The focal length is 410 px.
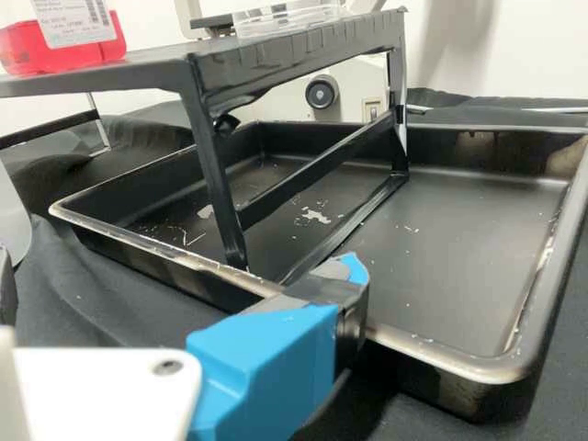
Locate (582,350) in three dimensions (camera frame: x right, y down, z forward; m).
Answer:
(0.140, 0.062, 0.201)

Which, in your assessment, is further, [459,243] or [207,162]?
[459,243]

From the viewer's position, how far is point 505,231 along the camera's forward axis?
30.2 cm

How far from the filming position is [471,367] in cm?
14.6

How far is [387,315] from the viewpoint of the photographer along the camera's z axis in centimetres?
24.3

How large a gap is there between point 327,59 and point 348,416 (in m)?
0.210

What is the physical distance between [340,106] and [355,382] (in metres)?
0.420

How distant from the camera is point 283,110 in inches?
23.42

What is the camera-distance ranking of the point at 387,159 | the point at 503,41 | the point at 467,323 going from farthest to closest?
1. the point at 503,41
2. the point at 387,159
3. the point at 467,323

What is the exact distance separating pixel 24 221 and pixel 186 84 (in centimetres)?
27.9

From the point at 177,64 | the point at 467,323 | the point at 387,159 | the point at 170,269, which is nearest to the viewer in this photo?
the point at 177,64

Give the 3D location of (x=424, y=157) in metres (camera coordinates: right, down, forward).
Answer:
(0.135, -0.066, 0.421)

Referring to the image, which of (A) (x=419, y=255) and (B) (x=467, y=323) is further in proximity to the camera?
(A) (x=419, y=255)

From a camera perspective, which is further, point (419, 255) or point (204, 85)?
point (419, 255)

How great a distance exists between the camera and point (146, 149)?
70.5cm

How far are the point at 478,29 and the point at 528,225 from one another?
1.453 feet

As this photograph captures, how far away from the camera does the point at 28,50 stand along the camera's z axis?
0.936ft

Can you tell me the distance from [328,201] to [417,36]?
43.7 centimetres

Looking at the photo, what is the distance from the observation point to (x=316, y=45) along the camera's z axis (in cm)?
25.5

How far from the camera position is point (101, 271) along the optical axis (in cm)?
34.2

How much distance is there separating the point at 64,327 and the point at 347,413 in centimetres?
19.2

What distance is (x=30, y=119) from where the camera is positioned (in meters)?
0.832

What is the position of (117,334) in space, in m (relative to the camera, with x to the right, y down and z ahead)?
(-0.103, 0.067, 0.245)
